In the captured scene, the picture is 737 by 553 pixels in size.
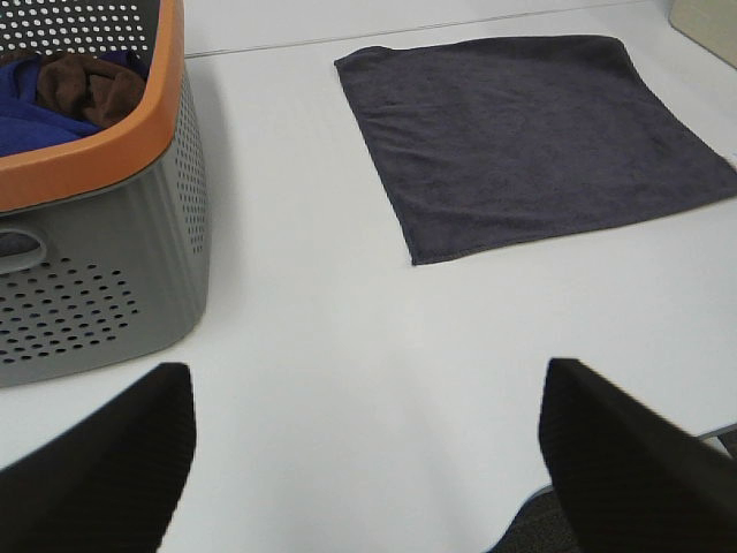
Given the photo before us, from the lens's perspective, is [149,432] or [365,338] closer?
[149,432]

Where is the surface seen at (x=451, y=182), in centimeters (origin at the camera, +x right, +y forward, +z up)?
(8.2, 54.4, 6.6)

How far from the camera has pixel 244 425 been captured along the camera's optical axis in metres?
0.379

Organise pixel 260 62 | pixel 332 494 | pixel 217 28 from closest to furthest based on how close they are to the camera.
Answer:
pixel 332 494 → pixel 260 62 → pixel 217 28

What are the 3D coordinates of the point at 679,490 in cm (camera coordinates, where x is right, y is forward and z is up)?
(4.0, 7.4, -3.1)

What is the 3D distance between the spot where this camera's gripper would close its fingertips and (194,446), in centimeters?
3.8

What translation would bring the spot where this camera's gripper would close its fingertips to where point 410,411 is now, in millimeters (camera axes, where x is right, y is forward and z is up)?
(30, 268, -78)

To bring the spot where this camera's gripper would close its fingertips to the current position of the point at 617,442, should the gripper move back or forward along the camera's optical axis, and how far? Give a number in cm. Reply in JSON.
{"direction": "back", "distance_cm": 3.0}

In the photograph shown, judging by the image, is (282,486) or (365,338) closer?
(282,486)

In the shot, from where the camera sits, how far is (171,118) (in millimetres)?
303

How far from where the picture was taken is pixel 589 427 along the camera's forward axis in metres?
0.100

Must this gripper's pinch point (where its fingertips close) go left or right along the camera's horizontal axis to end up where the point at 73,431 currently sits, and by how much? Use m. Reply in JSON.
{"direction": "left", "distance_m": 0.045}

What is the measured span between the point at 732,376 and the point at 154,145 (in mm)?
419

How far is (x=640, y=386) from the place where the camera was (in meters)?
0.407

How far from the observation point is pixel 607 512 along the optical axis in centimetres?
9.4

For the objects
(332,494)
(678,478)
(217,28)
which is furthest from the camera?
(217,28)

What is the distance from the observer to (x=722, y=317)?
450mm

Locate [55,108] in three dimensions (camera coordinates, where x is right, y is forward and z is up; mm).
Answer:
(-273, 505, 125)

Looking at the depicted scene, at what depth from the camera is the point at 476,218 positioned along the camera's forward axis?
0.512 m

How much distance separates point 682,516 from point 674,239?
49.3 cm

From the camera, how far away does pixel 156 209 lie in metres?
0.322

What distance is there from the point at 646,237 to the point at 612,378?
15.7 cm

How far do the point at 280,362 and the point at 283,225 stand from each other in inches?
5.43

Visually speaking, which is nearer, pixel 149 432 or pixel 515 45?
pixel 149 432

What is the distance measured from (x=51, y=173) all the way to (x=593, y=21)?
73.5cm

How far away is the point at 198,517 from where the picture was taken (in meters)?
0.340
